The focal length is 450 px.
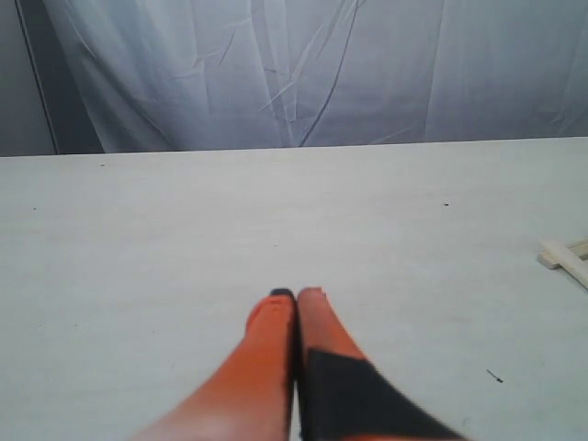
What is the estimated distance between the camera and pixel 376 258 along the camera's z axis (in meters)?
0.456

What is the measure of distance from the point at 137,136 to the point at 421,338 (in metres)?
0.735

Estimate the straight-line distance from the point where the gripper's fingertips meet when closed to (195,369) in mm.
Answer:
247

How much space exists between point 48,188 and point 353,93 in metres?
0.511

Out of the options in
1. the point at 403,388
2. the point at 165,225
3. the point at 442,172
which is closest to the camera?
the point at 403,388

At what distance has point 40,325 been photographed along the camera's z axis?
37.2 cm

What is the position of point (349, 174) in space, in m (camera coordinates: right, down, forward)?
(0.079, -0.036, 0.623)

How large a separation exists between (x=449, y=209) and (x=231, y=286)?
283mm

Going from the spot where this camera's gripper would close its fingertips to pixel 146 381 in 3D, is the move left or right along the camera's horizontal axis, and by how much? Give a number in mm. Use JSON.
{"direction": "left", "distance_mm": 106}

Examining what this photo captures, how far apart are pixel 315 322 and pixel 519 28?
836mm

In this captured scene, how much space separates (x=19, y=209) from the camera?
528 mm

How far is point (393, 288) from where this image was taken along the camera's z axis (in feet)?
1.369

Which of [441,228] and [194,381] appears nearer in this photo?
[194,381]

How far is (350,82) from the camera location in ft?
2.631

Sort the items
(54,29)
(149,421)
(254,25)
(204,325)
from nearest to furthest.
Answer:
(149,421)
(204,325)
(254,25)
(54,29)

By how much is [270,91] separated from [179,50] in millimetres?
165

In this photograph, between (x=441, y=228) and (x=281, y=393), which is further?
(x=441, y=228)

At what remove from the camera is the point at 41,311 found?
0.385 meters

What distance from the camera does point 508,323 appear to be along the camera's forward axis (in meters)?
0.381

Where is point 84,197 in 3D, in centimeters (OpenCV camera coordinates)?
(-25.4, -0.4, 55.6)

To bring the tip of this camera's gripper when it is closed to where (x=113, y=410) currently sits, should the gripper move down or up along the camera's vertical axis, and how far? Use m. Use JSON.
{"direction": "down", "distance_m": 0.109}

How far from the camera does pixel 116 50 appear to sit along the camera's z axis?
31.26 inches

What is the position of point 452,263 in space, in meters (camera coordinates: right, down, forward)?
(0.159, 0.063, 0.451)

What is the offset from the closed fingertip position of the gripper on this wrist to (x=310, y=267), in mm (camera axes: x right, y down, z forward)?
(16, 34, 321)

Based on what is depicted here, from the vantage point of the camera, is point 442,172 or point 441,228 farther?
point 442,172

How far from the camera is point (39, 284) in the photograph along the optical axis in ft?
1.363

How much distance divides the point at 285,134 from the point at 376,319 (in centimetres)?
52.3
